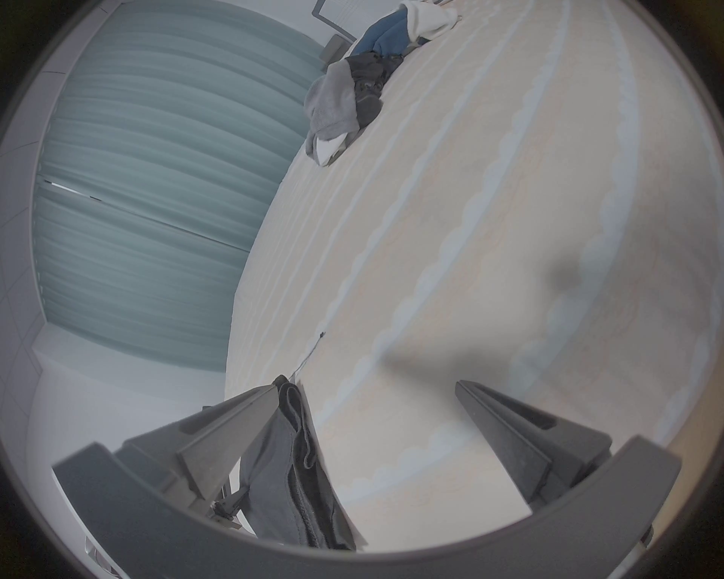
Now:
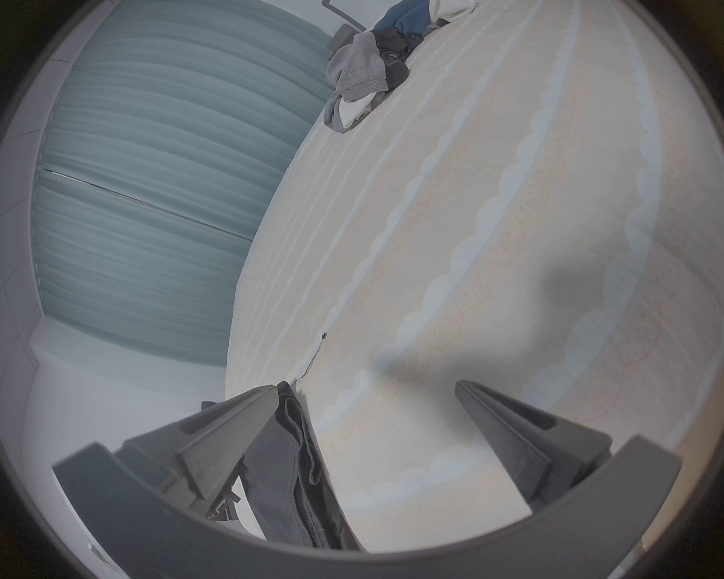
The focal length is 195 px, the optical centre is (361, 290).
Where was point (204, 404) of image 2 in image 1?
[204, 408]
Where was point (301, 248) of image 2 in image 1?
[283, 287]
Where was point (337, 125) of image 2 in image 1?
[316, 159]
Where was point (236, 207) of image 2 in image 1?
[233, 220]
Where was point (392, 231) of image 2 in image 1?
[339, 303]
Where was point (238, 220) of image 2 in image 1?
[236, 232]
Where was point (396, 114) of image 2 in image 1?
[361, 164]
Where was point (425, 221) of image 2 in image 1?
[360, 302]
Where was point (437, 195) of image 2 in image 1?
[372, 280]
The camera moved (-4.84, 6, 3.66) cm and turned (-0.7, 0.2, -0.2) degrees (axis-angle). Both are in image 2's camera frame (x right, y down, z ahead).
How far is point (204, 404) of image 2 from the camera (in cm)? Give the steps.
Same point in image 1: (204, 408)
Lens distortion: too large to triangulate
Estimated depth ≈ 145.6 cm
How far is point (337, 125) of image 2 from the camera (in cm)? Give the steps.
Same point in image 1: (316, 159)
Lens distortion: too large to triangulate
Estimated depth ≈ 35.6 cm
